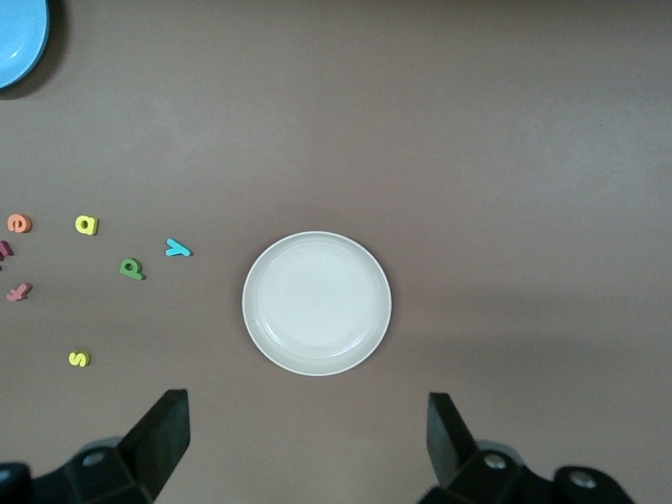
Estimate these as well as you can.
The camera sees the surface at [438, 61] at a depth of 51.8 cm.
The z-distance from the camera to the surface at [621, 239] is 54.3 cm.
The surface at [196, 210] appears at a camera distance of 55.0 cm.
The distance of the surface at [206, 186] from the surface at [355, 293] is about 24.8 cm.
